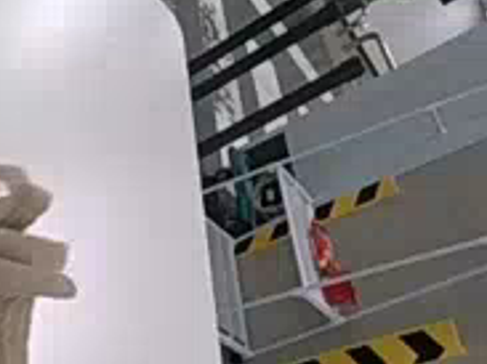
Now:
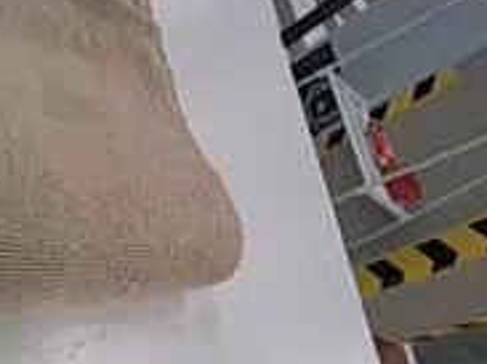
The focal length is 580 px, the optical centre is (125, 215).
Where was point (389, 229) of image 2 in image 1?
[321, 330]
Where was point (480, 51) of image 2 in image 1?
[422, 166]
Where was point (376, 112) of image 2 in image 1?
[322, 211]
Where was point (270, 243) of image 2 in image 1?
out of view
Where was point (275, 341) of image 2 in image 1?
out of view
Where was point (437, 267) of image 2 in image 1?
out of view
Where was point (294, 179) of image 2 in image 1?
out of view
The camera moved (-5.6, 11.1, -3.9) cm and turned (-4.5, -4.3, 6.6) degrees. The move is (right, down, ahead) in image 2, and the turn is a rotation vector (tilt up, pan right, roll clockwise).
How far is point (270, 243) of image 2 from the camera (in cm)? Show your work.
Same point in image 1: out of view, so can't triangulate
Depth by eye ≈ 42.1 cm
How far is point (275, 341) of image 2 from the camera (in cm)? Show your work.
Same point in image 1: out of view, so can't triangulate
Depth by eye ≈ 36.7 cm
